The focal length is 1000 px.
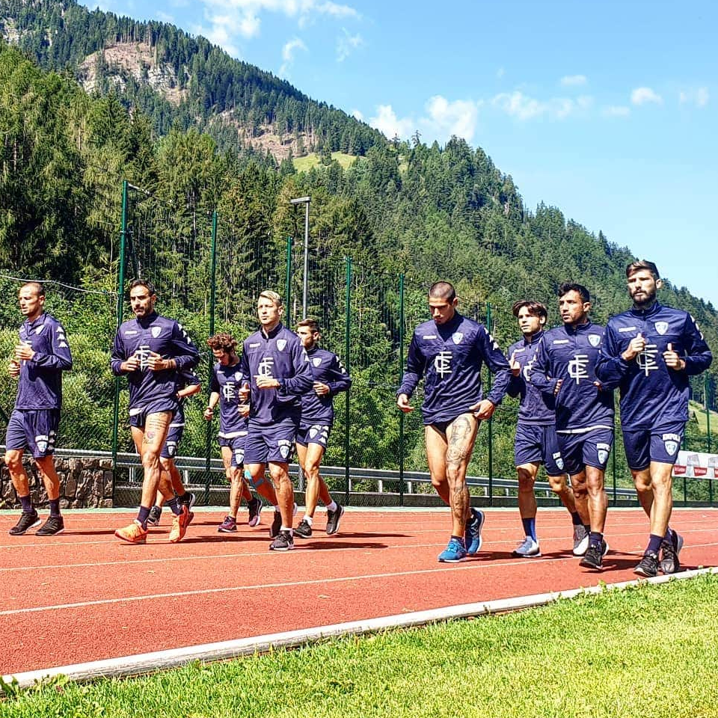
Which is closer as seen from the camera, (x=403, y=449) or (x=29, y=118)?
(x=403, y=449)

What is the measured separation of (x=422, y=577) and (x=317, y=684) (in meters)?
3.90

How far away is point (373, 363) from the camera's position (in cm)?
2291

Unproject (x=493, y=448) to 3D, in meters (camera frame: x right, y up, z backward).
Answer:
(3.79, -2.51, -27.96)

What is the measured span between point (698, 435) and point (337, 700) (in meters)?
43.6

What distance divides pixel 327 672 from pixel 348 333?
59.2ft

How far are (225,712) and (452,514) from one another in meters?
5.68

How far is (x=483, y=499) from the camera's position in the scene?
25942 mm

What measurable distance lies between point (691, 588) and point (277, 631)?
3.20m

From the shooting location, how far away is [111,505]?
622 inches

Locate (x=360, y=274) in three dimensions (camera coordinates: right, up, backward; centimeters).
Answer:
(2, 190, -2256)

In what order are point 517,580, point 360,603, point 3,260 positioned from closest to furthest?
1. point 360,603
2. point 517,580
3. point 3,260

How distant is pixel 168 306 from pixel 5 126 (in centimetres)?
3475

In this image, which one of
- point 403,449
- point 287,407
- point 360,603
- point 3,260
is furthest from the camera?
point 3,260

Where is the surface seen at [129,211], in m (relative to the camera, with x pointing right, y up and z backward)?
(-3.98, 2.56, -17.30)

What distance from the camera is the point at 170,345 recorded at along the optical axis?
9.71 metres

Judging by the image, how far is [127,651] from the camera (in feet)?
15.3

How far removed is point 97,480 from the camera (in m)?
15.5

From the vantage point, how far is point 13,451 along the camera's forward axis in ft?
32.4

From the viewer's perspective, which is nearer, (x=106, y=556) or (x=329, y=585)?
(x=329, y=585)

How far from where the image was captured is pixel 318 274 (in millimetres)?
21911

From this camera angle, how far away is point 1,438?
14503mm

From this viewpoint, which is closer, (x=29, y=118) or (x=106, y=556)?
(x=106, y=556)
